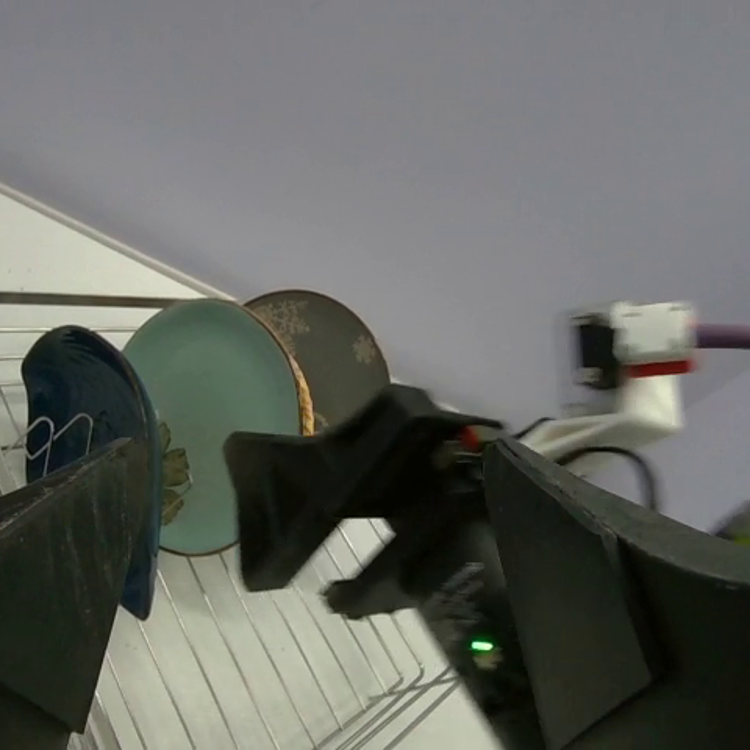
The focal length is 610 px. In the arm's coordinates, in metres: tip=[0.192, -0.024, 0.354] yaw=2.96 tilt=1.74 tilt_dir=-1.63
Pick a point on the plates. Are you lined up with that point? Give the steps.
Plates: at (217, 407)
Spot straight below the gripper: below the image
Gap right in the image ≈ 0.047 m
Gap up in the image ≈ 0.259 m
Image right, in the arm's axes = (cos(yaw), sin(yaw)) = (cos(2.96), sin(2.96)) = (-0.984, 0.181)
Image up, in the arm's axes = (-sin(yaw), cos(yaw)) = (-0.181, -0.984)
Move = gap right * image right + gap up * image up = 0.047 * (-0.984, 0.181) + 0.259 * (-0.181, -0.984) = (-0.093, -0.246) m
Goal = tip + move = (0.192, -0.024) + (-0.093, -0.246) = (0.099, -0.270) m
Distance to move = sqrt((-0.093)^2 + (-0.246)^2) = 0.263 m
Lined up (within 0.02 m)? 0.263 >= 0.02, so no
